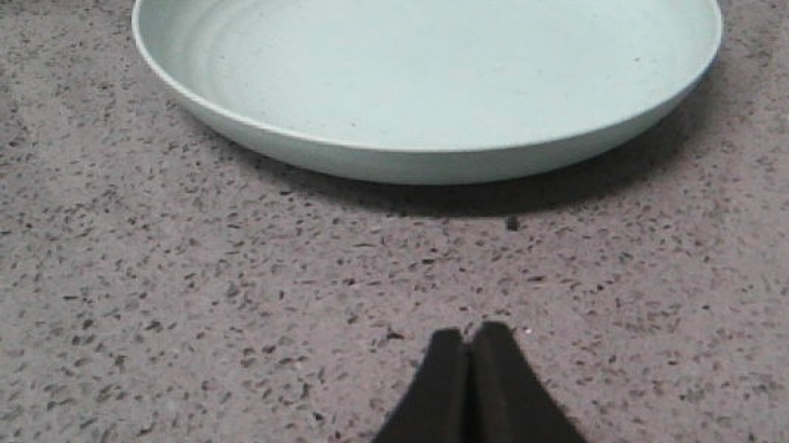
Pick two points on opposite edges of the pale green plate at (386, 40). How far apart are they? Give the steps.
True size ≈ 18.3 cm
Edge pixels: (138, 42), (718, 42)
Size in pixels = 718 - 138 = 580 px
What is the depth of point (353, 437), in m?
0.150
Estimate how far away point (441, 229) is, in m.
0.201
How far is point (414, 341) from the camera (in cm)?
17.0
